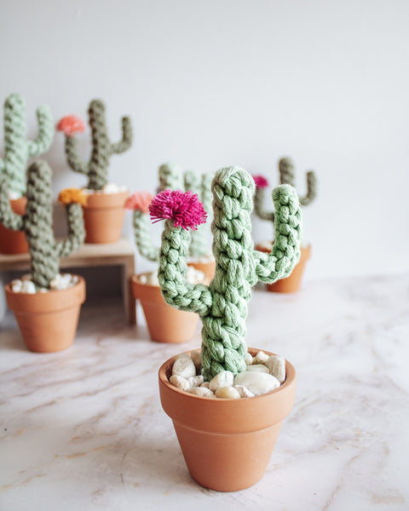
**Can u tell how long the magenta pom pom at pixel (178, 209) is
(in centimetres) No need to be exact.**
around 3 cm

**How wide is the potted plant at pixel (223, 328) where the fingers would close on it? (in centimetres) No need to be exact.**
around 7 cm

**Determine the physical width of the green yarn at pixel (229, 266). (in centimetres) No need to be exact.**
around 6 cm

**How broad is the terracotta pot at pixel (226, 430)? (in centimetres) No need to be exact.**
around 7 cm

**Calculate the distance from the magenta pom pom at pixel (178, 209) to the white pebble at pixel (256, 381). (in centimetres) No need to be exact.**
around 9 cm

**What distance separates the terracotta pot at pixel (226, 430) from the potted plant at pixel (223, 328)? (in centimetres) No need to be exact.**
around 5 cm

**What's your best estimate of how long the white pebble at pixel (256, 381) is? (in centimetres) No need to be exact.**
around 2 cm

